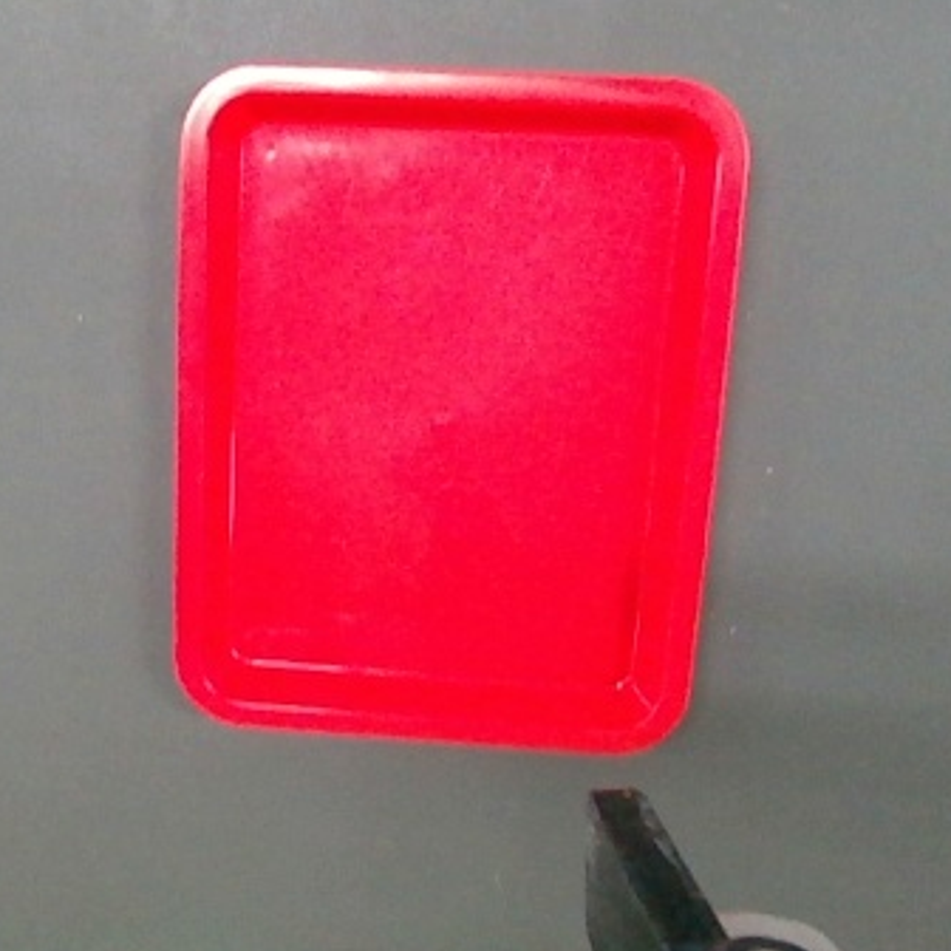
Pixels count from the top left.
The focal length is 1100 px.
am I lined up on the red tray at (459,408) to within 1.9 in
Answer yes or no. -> no
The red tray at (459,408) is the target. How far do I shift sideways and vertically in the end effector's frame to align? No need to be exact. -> Go 7 cm to the right and 5 cm up.
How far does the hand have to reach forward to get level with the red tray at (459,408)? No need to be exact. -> It's 40 cm.
